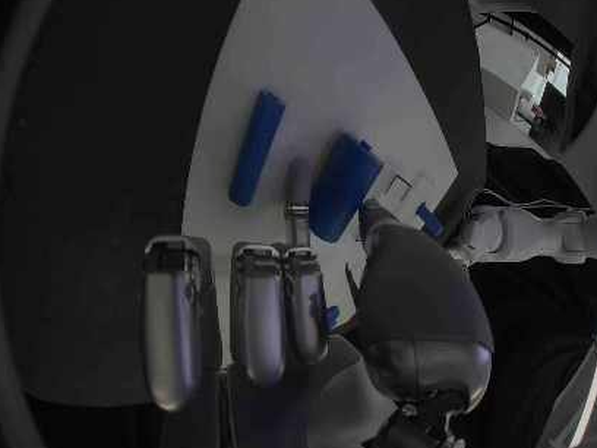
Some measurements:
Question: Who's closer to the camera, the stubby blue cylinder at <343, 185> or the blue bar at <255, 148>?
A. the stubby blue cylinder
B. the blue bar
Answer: B

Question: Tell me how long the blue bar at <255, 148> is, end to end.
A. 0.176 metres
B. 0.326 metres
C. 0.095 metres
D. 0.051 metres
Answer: D

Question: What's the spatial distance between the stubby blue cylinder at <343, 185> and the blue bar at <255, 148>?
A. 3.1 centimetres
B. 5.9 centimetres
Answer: B

